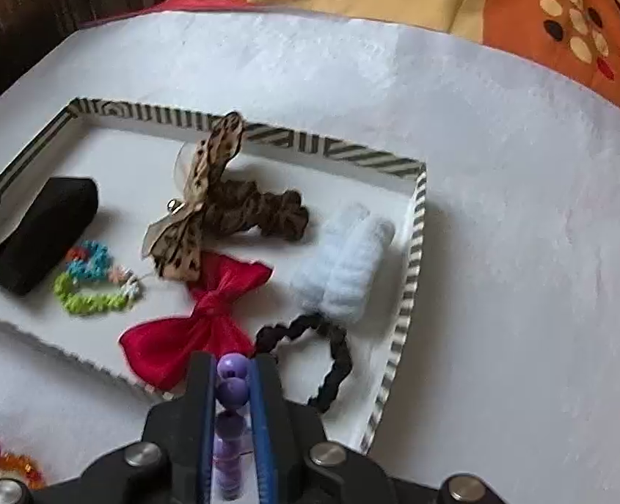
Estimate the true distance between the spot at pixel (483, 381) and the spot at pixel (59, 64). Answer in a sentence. The distance is about 56 cm.
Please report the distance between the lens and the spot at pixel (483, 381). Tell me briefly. Somewhere near 27 cm.
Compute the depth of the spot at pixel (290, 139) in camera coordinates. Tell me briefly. Maybe 36 cm.
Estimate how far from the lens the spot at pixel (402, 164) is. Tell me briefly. 34 cm, roughly.
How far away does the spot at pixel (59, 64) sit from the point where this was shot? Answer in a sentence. I'd estimate 46 cm.
